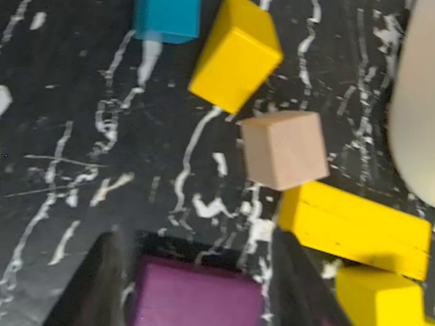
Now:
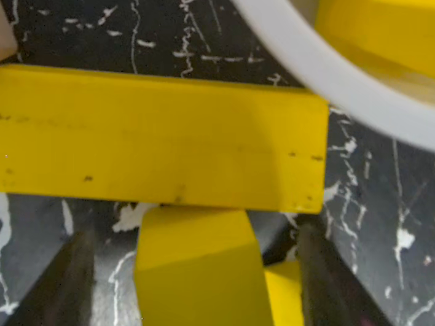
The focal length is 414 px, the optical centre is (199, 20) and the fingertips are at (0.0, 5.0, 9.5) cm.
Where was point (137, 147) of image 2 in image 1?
[360, 231]
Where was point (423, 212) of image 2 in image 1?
out of view
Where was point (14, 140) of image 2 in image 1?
[311, 216]
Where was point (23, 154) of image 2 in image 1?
[314, 225]
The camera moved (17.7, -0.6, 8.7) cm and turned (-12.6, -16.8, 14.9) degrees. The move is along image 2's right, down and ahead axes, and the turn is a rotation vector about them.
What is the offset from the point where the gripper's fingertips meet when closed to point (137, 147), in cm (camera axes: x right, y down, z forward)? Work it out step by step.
In image 1: (360, 231)
Lens distortion: small
Without the rotation = (360, 231) rotated by (12.6, 16.8, -14.9) degrees = (547, 87)
Disparity in x = 547 − 137 = 410 px
Pixels from centre = 547 − 199 = 348 px
Depth = (focal length × move right − pixels from centre × move ahead) / disparity = (414 × 17.7 − 348 × 8.7) / 410 = (7327.8 − 3027.6) / 410 = 4300.2 / 410 = 10.5 cm
Right of the camera ≈ -1.6 cm
Down from the camera ≈ 3.0 cm
Offset = (right, down, depth) − fingertips = (-1.6, 3.0, 10.5) − (0.0, 5.0, 9.5) = (-1.6, -2.0, 1.0) cm
Is that point where the fingertips would close? no
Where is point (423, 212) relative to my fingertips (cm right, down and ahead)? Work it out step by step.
In image 1: out of view, so can't triangulate
Depth by eye ≈ 12.6 cm
Right of the camera ≈ 6.8 cm
Down from the camera ≈ 5.5 cm
Offset = (right, down, depth) − fingertips = (6.8, 5.5, 12.6) − (0.0, 5.0, 9.5) = (6.8, 0.5, 3.1) cm
Is that point where the fingertips would close? no
